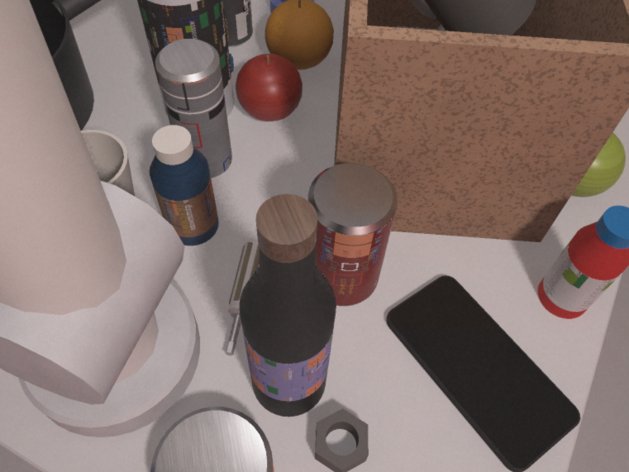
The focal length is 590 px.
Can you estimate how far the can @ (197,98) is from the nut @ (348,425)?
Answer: 290mm.
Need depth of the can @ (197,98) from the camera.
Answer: 497mm.
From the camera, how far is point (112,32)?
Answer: 707mm.
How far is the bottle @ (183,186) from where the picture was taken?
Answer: 478mm.
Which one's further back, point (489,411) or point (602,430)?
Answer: Point (602,430).
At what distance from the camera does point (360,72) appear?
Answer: 404mm.
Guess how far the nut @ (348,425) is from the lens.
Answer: 449mm.
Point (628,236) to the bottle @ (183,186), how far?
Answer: 337mm.
